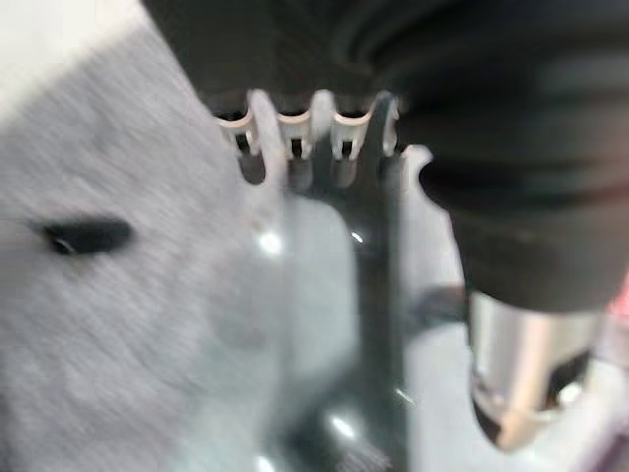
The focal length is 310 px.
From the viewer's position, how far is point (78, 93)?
536 millimetres

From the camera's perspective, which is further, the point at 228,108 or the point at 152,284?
the point at 152,284

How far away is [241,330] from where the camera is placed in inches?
26.12

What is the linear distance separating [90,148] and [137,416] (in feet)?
1.65

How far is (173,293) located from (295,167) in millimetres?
524

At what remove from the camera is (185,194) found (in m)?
0.63

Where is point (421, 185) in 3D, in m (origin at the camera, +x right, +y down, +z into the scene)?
(0.020, -0.014, 0.060)

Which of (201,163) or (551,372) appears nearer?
(551,372)

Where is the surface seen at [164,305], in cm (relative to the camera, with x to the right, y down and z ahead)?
(-30.8, 9.8, 61.4)

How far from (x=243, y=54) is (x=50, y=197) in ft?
2.10

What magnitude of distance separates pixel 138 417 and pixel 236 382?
0.645 ft

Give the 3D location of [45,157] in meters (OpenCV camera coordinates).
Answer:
(-0.459, -0.165, 0.515)

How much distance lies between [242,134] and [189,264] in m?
0.56

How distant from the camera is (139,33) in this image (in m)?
0.58

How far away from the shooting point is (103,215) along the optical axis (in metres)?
0.56

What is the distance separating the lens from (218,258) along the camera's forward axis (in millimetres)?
663

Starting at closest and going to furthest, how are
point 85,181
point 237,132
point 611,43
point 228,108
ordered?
point 611,43, point 228,108, point 237,132, point 85,181

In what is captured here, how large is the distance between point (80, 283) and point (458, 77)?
0.68m

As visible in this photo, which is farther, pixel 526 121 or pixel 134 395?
pixel 134 395

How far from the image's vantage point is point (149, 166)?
59.6 cm

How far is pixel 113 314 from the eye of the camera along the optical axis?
0.57 metres

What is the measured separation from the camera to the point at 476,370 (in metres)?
0.11

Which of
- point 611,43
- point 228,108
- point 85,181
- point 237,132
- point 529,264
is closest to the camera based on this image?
point 611,43
